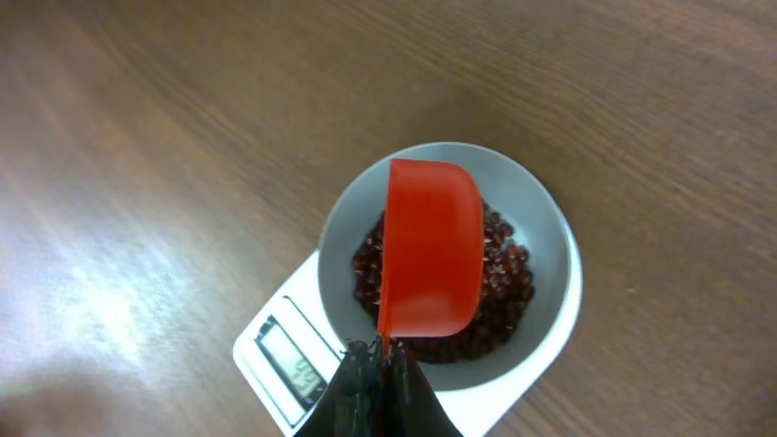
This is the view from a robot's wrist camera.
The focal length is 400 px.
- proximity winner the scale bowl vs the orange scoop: the orange scoop
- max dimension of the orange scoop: 5 centimeters
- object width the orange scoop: 3 centimeters
